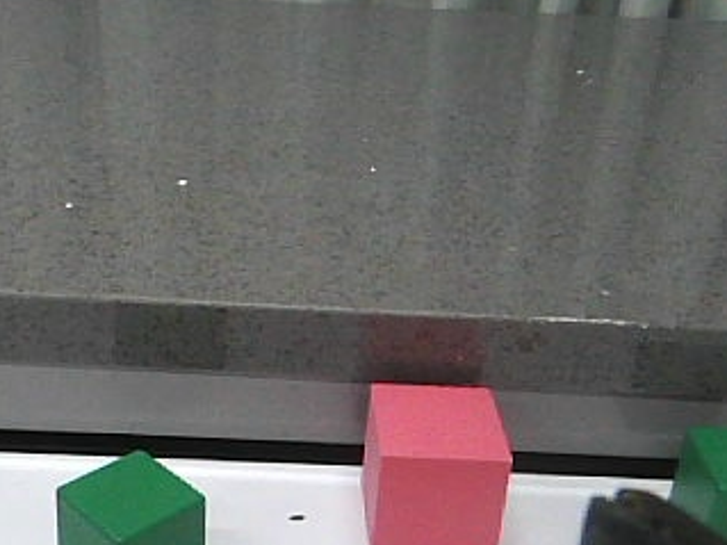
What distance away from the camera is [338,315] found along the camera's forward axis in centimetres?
54.7

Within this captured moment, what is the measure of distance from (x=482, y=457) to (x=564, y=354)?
3.46 inches

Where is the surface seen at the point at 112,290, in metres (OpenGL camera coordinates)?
(-0.123, -0.009, -0.542)

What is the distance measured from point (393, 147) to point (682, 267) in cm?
21.6

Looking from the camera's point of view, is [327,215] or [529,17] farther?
[529,17]

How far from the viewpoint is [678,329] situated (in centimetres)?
56.3

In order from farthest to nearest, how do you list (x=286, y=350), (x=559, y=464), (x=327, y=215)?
1. (x=327, y=215)
2. (x=559, y=464)
3. (x=286, y=350)

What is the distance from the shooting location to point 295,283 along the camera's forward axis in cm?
56.4

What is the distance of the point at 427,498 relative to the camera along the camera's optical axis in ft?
1.67

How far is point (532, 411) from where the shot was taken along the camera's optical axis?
0.58m

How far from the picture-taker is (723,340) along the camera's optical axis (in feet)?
1.86

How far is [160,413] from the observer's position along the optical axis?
0.57 metres

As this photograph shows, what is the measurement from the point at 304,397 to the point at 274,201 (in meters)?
0.14

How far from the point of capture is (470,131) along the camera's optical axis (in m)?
0.80

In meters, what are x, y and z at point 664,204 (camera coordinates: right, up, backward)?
(0.181, 0.041, -0.705)

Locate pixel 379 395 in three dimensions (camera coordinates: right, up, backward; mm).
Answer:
(8, -59, -541)

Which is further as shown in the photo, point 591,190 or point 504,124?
point 504,124

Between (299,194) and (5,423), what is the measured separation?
0.22 meters

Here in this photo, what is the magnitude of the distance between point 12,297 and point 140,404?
0.09m

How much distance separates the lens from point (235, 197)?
0.66 m

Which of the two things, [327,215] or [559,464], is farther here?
[327,215]

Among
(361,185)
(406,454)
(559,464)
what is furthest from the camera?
(361,185)

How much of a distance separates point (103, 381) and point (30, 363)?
0.04 m
